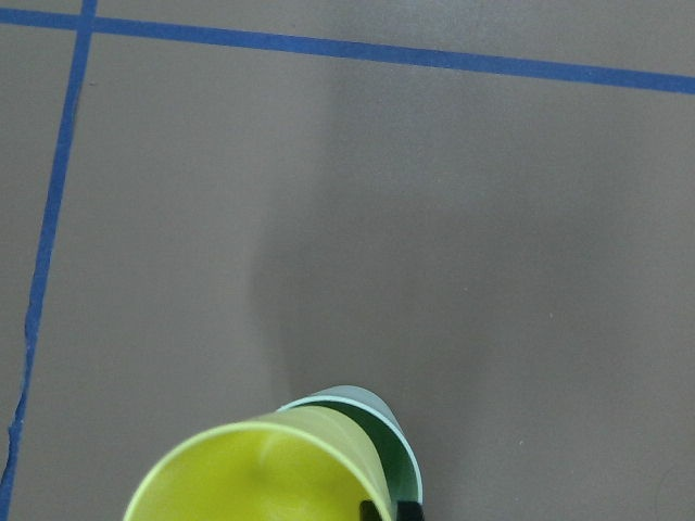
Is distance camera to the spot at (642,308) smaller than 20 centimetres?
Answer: No
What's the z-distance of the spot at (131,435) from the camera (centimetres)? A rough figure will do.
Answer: 30
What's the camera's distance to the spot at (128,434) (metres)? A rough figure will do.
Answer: 0.30
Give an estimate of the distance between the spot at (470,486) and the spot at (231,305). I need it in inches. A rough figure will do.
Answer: 7
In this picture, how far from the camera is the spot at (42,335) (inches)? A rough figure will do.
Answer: 12
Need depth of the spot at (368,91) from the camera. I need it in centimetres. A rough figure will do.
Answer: 30
